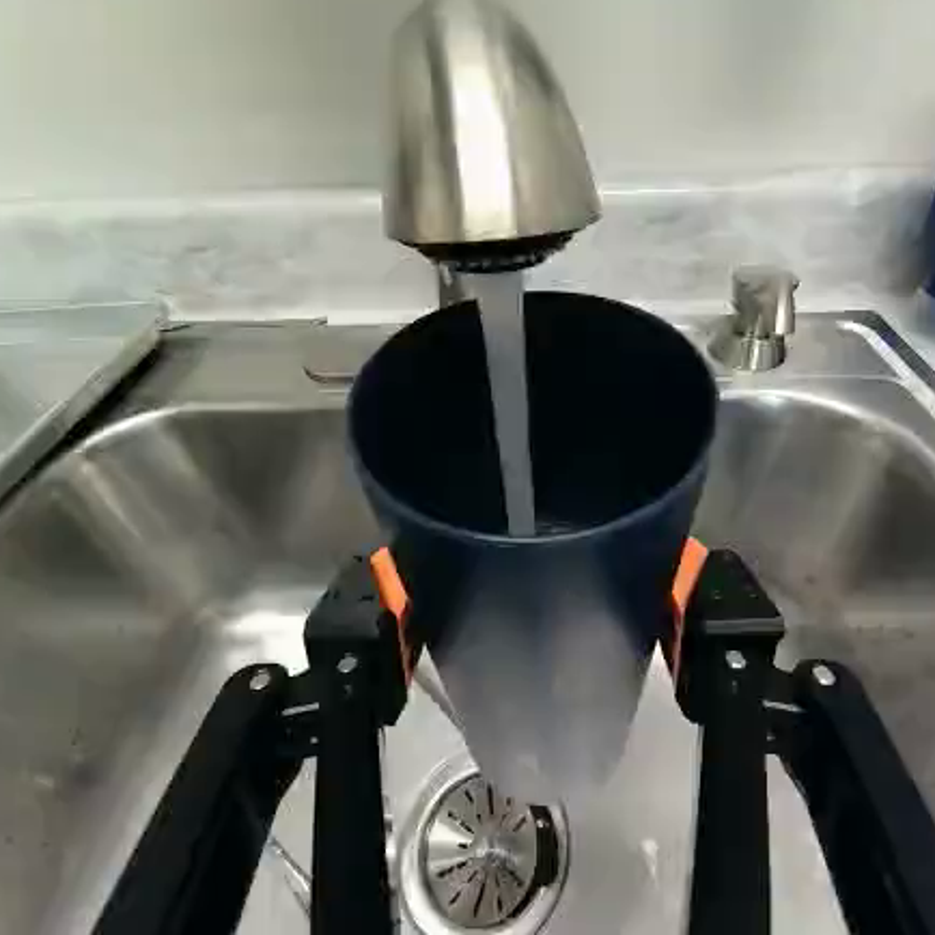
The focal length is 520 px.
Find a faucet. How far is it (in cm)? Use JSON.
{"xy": [748, 341], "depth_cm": 35.6}
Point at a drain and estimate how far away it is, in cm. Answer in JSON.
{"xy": [481, 854], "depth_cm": 34.3}
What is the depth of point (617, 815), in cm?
35.1
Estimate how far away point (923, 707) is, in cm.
28.2
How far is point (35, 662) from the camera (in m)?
0.302
